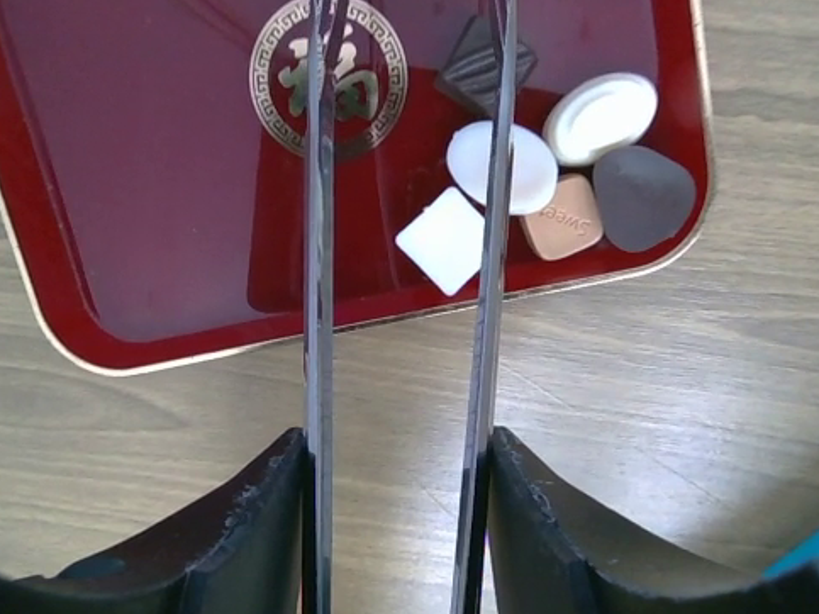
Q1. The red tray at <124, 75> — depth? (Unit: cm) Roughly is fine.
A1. 24 cm from the camera.

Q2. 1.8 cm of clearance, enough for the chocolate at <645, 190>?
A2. No.

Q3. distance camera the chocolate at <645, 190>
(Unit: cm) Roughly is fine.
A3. It's about 21 cm away.

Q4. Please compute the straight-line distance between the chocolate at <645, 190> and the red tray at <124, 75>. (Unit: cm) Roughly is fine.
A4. My estimate is 19 cm.

